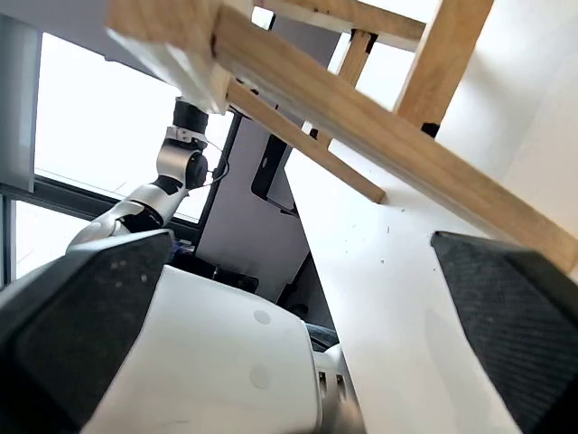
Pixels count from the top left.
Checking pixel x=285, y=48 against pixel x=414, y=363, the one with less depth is pixel x=285, y=48.
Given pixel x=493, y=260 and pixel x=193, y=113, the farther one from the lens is pixel x=193, y=113.
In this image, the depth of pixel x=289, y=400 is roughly 0.24 metres.
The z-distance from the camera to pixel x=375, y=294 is 0.29 metres.
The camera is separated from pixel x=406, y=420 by 0.21 metres.
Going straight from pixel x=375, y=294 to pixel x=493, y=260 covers 0.23 metres.
